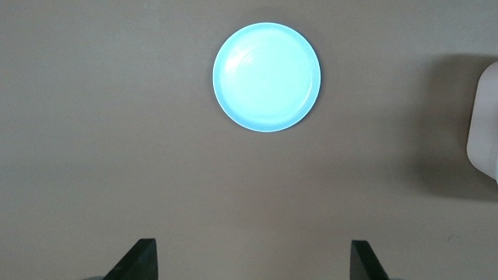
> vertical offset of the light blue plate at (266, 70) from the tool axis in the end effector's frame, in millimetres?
up by 136
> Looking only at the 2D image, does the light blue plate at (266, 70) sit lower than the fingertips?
no
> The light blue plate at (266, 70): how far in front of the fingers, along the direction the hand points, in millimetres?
423
